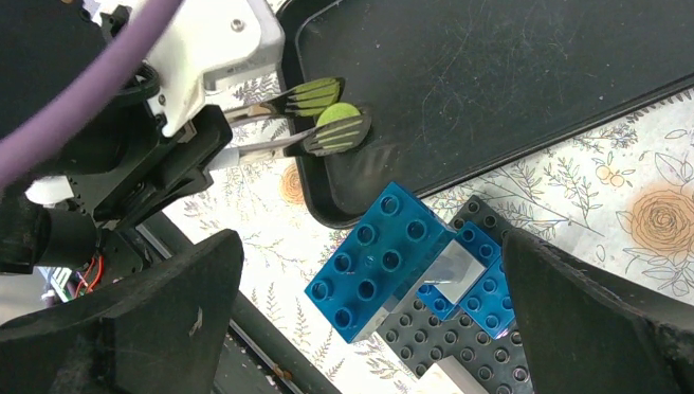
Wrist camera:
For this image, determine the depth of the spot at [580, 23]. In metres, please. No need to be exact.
0.32 metres
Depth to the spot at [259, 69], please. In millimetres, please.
213 millimetres
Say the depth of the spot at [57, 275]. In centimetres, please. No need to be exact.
58 centimetres
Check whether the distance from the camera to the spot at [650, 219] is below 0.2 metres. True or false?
False
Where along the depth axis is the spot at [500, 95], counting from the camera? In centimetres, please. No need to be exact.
34 centimetres
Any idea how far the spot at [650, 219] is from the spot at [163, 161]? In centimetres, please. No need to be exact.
30 centimetres
